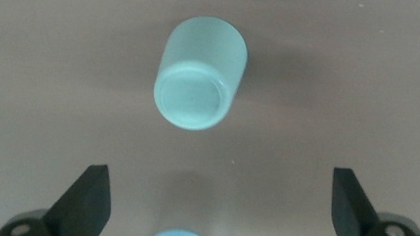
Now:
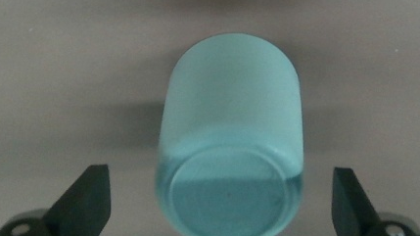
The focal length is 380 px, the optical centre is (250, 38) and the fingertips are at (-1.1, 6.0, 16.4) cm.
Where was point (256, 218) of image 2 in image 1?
[204, 113]
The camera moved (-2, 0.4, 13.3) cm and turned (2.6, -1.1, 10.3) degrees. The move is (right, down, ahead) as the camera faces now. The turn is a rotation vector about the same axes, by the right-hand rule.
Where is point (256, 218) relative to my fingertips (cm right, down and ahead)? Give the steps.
In image 1: (204, 113)
Lens distortion: small
Without the rotation = (204, 113) rotated by (-2.6, 1.1, -10.3) degrees = (227, 137)
Shift in y = 137 - 218 = -81 px
Pixels from centre = 137 - 38 = 99 px
Depth = (focal length * move down - pixels from centre * move ahead) / shift = (380 * 0.4 - 99 * 13.3) / (-81) = (152 - 1316.7) / (-81) = -1164.7 / (-81) = 14.4 cm
Right of the camera = (x - centre x) * depth / focal length = (256 - 250) * 14.4 / 380 = 0.2 cm
Down from the camera = (y - centre y) * depth / focal length = (218 - 38) * 14.4 / 380 = 6.8 cm
Offset = (right, down, depth) - fingertips = (0.2, 6.8, 14.4) - (-1.1, 6.0, 16.4) = (1.3, 0.8, -2.0) cm
Between the fingers? yes
